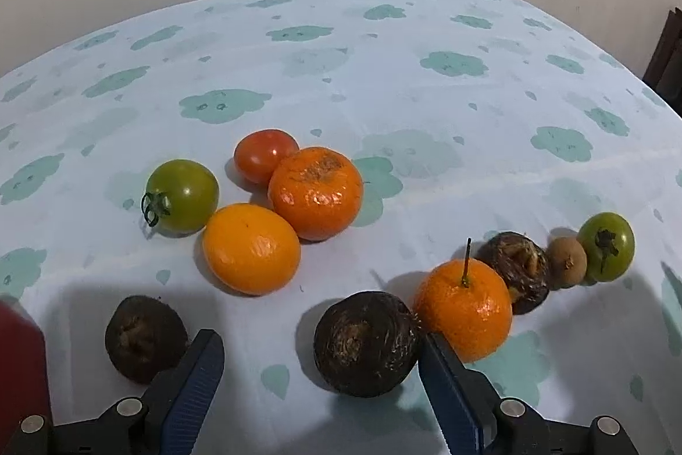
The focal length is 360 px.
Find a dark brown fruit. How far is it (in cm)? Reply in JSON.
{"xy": [365, 342], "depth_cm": 11.4}
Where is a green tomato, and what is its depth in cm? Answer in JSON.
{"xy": [607, 246], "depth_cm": 13.3}
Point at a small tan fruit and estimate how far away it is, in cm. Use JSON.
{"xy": [567, 261], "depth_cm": 13.9}
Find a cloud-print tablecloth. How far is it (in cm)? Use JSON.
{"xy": [377, 92], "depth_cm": 24.5}
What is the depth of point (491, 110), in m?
0.238
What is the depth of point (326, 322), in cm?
12.5
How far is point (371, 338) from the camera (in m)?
0.113
